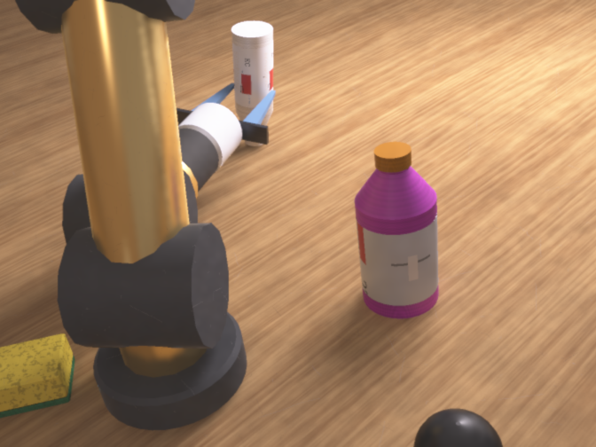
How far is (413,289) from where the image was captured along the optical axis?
22.92 inches

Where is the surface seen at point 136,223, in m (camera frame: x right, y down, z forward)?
(-0.115, 0.000, 0.471)

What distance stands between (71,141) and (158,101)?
0.639m

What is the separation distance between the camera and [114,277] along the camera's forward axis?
47.5cm

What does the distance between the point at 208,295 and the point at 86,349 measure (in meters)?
0.182

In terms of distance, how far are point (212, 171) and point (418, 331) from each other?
296 millimetres

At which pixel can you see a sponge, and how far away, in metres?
[16,379], 0.541 metres

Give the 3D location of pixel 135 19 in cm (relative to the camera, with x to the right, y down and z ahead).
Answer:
(-10.9, -13.7, 44.5)

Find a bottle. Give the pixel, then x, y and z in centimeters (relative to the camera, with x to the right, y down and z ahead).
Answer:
(397, 236), at (8.2, 1.1, 55.2)

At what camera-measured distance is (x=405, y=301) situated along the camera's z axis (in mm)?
588

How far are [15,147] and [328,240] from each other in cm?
60.8

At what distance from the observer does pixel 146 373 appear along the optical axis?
0.522m

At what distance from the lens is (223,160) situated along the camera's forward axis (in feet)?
2.510

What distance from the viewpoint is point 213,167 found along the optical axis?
2.427 ft

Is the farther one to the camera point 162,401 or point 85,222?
point 85,222

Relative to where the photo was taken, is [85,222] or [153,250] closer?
[153,250]

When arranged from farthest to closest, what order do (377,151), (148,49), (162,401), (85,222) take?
1. (85,222)
2. (377,151)
3. (162,401)
4. (148,49)

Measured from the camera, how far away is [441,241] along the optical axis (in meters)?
0.691

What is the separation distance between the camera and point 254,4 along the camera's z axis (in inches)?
64.25
